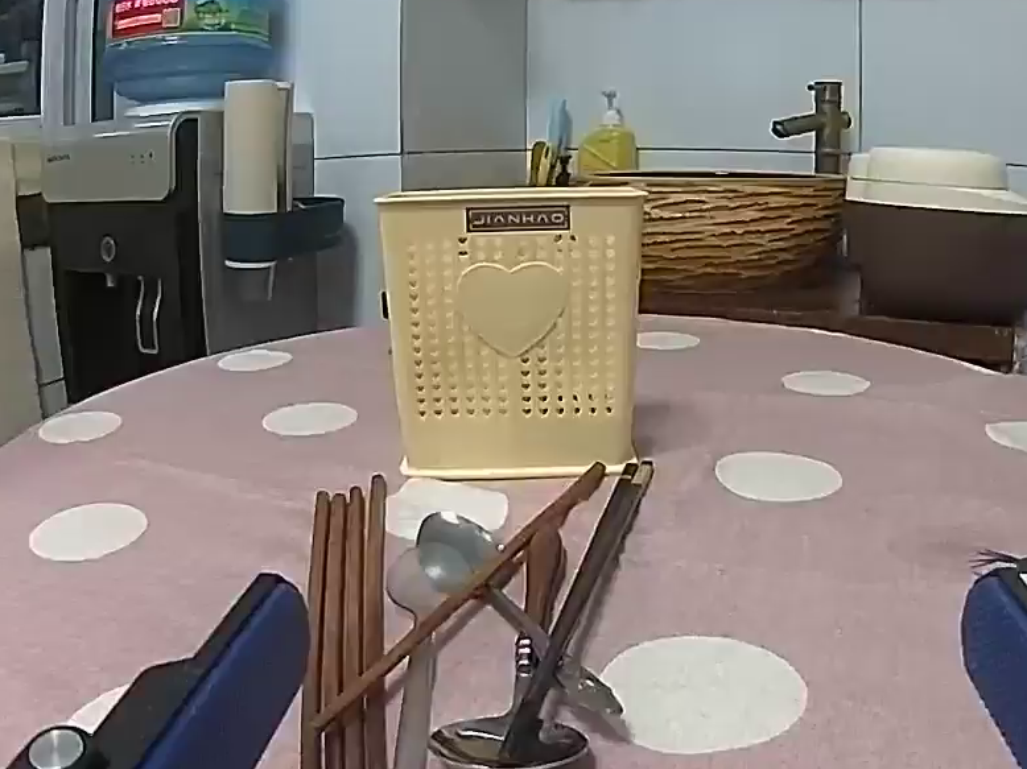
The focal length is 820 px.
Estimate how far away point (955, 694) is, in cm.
24.5
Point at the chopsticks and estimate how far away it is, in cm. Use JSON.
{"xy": [342, 657], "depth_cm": 26.8}
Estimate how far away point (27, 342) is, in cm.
95.4
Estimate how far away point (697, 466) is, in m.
0.458
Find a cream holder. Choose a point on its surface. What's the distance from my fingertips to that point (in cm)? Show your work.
Where the fingertips would meet: pixel (640, 571), depth ≈ 12.9 cm
Cream holder: pixel (520, 334), depth ≈ 42.3 cm
Forward = object depth - fingertip depth = 42.3 - 12.9 = 29.4 cm
Right of the fingertips ≈ -6.0 cm
Down from the fingertips ≈ -4.3 cm
Straight-line distance = √(forward² + right² + down²) = √(29.4² + (-6.0)² + (-4.3)²) = 30.3 cm
